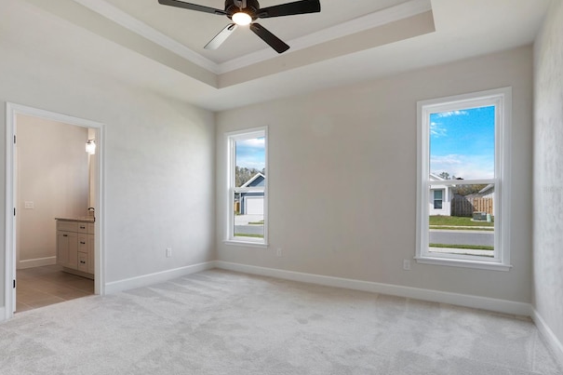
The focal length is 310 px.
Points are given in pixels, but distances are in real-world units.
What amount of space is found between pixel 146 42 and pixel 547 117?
4.00m

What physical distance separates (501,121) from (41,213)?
729 cm

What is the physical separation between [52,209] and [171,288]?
11.4ft

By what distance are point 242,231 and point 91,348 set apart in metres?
3.16

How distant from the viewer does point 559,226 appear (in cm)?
238

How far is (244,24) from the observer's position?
2.57 meters

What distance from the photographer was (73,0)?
110 inches

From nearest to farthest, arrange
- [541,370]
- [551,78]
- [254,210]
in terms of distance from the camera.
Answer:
[541,370] → [551,78] → [254,210]

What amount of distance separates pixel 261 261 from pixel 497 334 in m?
3.15

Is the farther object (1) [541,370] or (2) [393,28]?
(2) [393,28]

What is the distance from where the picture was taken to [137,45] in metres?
3.35

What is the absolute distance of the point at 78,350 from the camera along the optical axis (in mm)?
2411

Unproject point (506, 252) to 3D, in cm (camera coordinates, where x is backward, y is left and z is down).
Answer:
(-332, -238, 69)

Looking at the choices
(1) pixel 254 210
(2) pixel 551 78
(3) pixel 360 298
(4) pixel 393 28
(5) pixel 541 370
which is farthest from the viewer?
(1) pixel 254 210

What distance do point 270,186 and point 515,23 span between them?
3471 mm

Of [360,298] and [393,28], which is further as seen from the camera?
[360,298]

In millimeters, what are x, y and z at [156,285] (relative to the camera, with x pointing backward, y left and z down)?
(-4330, 1745, 1365)

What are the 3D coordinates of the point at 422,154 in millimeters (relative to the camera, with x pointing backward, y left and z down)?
(-3800, -1702, -395)

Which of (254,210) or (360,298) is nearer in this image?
(360,298)

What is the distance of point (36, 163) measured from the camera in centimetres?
563

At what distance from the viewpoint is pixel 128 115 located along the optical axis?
4.22m

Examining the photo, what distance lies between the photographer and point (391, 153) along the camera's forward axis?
13.0 ft

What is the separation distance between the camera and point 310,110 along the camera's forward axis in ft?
15.1
